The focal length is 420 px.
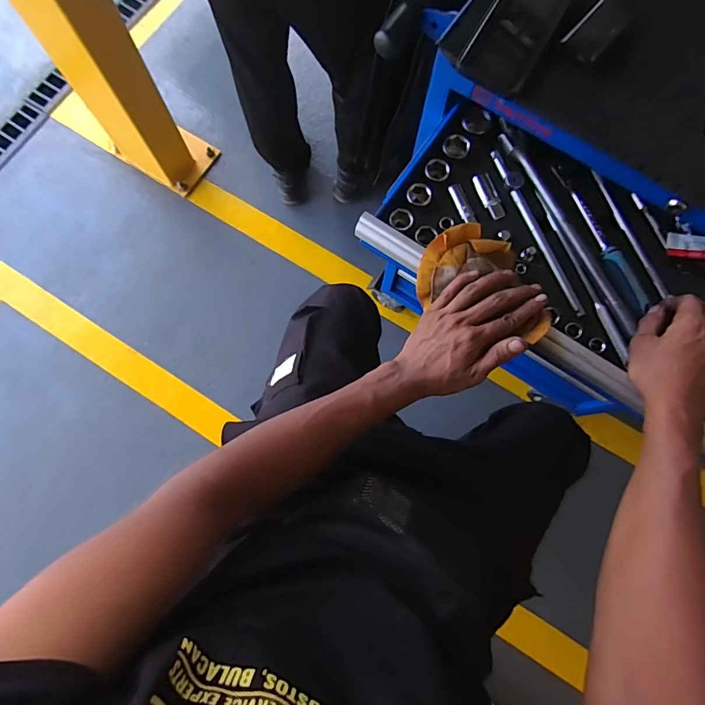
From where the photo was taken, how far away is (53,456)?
135.6 centimetres

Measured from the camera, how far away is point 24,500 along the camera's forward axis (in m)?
1.330

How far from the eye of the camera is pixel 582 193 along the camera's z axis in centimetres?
57.0

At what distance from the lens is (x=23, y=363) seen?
143.3 cm

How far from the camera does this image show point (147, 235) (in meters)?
1.549

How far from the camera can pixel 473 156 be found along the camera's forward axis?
1.905 ft

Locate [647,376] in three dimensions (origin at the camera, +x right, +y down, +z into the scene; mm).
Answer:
(316, 26, 453)

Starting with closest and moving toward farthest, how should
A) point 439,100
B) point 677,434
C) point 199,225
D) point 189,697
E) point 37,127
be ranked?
point 189,697 → point 677,434 → point 439,100 → point 199,225 → point 37,127

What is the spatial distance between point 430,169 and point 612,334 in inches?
12.32

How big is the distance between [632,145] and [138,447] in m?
1.478

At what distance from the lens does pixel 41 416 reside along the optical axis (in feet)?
4.531

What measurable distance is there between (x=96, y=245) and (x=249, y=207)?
1.893 ft

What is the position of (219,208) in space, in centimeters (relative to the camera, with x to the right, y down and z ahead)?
(-49.3, -53.6, 157.1)

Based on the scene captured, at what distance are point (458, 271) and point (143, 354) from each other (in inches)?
50.11

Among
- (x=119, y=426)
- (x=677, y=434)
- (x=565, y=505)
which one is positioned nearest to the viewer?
(x=677, y=434)

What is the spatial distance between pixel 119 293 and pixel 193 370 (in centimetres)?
40.0

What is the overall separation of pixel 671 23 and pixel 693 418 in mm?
456

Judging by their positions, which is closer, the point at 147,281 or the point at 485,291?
the point at 485,291

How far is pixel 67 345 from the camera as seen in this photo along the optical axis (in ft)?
4.731

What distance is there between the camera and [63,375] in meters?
1.411

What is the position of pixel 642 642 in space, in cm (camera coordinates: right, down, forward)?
(22.6, 22.6, 32.9)

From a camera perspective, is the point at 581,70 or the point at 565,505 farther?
the point at 565,505
